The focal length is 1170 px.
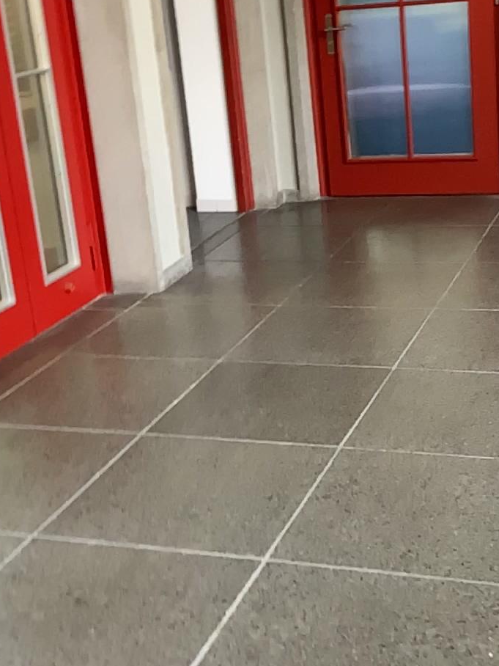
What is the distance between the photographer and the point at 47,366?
4562 mm

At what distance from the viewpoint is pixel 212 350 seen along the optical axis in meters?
4.56

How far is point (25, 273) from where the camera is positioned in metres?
4.87

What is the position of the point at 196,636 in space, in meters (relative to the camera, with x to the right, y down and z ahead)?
(-0.12, 0.70, 2.74)

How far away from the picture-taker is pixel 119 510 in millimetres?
3394

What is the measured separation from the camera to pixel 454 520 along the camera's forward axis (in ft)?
10.3

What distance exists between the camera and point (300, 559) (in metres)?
3.02

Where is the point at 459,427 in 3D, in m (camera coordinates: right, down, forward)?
(0.67, 0.30, 3.69)

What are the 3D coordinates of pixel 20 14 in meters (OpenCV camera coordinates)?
(-0.94, -1.31, 4.80)

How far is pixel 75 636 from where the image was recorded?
280cm

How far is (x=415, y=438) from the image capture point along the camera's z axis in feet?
12.0

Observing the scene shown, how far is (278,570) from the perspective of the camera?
2.98 meters
